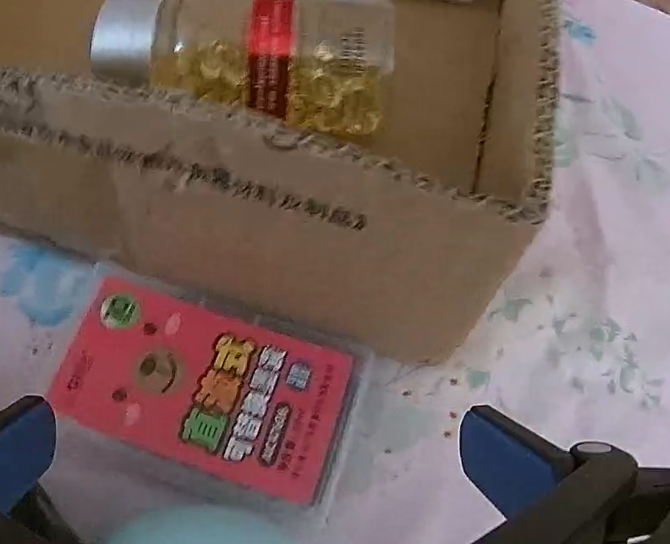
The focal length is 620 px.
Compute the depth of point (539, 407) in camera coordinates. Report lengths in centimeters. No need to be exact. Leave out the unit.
19
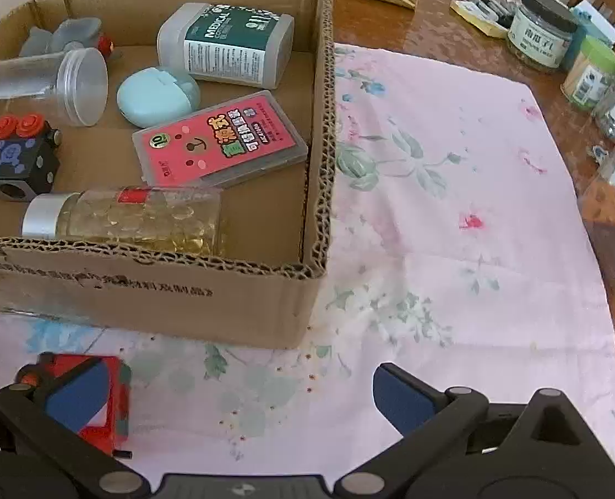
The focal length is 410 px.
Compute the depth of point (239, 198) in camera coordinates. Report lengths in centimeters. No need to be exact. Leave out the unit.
21
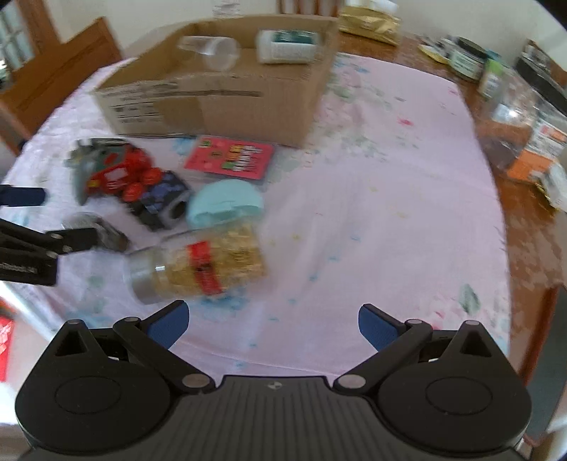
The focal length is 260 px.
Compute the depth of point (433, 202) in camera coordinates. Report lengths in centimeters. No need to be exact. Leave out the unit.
21
